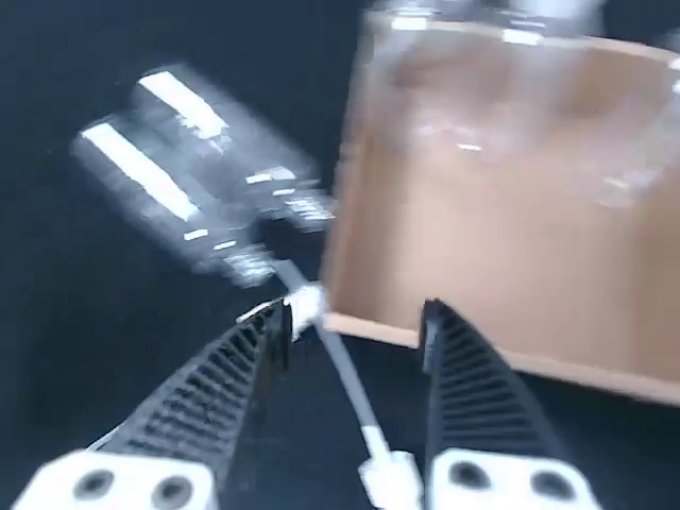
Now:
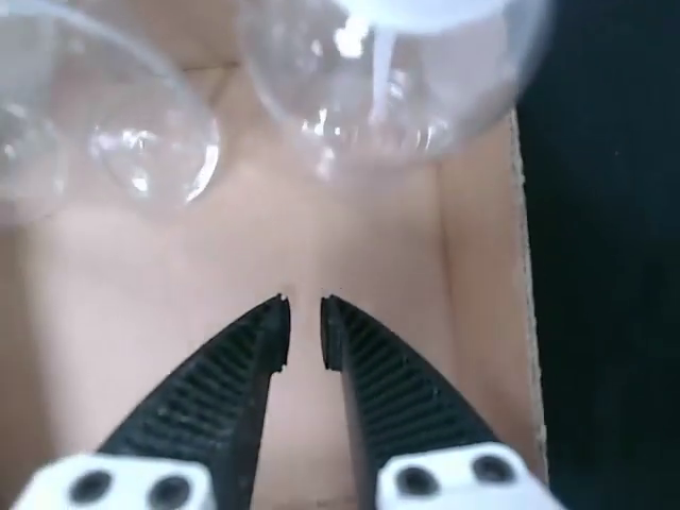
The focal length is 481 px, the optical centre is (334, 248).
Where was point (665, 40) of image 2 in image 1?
out of view
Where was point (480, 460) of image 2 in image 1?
on the gripper
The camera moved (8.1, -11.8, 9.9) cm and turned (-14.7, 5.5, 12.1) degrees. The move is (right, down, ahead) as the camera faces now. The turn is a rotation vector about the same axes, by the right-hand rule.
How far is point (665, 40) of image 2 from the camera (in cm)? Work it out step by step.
In image 1: out of view, so can't triangulate
Depth by eye ≈ 15.9 cm
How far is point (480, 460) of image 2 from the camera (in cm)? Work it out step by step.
In image 1: it moves with the camera, so can't triangulate
Depth by eye ≈ 8.1 cm
